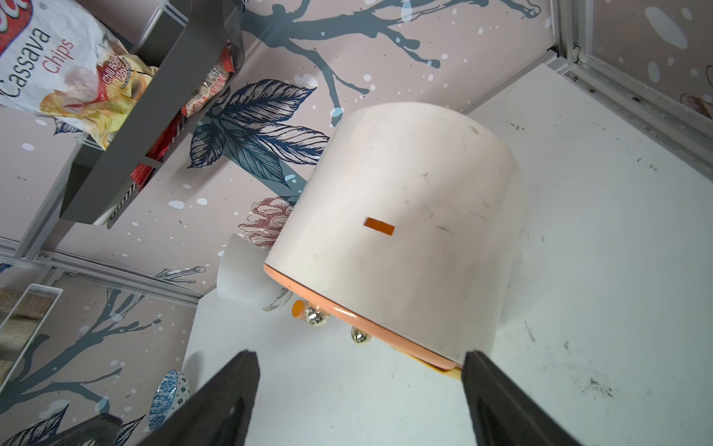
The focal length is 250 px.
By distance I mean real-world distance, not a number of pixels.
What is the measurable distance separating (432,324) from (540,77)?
1.556 feet

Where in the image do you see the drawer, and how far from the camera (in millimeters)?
(405, 173), 189 millimeters

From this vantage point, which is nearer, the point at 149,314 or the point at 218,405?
the point at 218,405

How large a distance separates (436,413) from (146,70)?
54.8 centimetres

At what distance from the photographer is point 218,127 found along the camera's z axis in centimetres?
51.6

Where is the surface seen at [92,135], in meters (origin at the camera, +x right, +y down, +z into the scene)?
(-0.383, -0.114, 0.360)

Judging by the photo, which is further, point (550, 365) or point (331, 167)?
point (550, 365)

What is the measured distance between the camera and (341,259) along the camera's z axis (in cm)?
17.6

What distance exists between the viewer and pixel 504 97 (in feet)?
1.50

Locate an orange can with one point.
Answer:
[297,308]

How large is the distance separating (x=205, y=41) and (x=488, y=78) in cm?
49.8

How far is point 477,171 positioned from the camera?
19.3cm

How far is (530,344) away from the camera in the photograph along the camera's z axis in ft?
0.95

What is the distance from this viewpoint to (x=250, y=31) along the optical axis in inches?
16.25

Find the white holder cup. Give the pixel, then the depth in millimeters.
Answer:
[241,270], 489 millimeters

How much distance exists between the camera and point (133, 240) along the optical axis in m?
0.69

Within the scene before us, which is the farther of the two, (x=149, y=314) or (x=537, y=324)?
(x=149, y=314)

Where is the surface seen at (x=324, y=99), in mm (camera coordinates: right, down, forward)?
(-67, -228, 509)

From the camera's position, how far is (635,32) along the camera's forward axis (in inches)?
13.68

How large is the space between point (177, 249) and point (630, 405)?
946 millimetres
